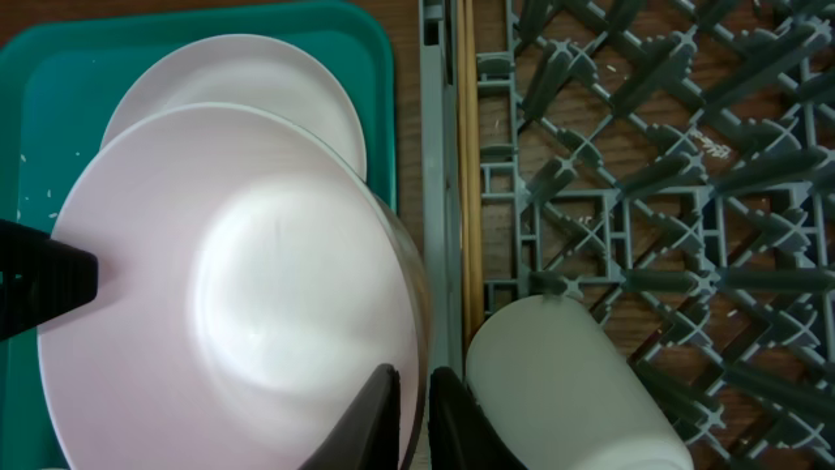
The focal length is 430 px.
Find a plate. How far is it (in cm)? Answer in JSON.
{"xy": [242, 69], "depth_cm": 29.2}
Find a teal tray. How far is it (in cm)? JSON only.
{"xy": [73, 63], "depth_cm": 31.7}
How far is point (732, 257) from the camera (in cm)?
24.4
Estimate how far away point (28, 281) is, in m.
0.113
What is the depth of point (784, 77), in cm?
24.4
